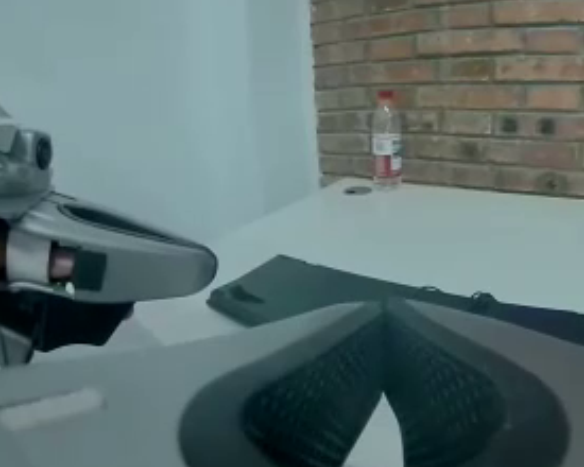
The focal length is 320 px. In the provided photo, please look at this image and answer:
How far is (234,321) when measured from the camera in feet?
1.224

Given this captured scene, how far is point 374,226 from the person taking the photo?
543 mm

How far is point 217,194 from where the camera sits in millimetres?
844

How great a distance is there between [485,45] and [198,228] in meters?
0.786

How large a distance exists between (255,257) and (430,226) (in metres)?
0.282

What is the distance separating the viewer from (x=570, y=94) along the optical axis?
41.4 centimetres

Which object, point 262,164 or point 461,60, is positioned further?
point 262,164

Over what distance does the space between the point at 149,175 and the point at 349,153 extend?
47.9cm

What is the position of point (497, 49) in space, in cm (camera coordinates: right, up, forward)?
(39.4, 35.3, 47.3)

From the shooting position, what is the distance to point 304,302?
0.356 meters

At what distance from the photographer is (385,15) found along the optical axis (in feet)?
1.982

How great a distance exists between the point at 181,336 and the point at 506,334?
34.2 centimetres

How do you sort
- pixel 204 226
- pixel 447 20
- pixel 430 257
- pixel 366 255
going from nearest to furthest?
pixel 430 257 → pixel 366 255 → pixel 447 20 → pixel 204 226

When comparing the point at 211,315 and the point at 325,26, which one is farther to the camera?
the point at 325,26

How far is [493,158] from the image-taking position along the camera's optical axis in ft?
1.862

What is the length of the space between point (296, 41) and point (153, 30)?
34.4 centimetres

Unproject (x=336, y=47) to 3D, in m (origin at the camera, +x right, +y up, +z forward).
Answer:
(0.093, 0.463, 0.721)

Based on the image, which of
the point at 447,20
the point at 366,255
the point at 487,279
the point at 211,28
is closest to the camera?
the point at 487,279

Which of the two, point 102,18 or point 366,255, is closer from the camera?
point 366,255

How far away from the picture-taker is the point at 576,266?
31.3 cm

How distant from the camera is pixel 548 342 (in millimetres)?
69

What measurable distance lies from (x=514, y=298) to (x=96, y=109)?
776 mm

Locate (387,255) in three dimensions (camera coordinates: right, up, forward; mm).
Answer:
(131, -34, 447)
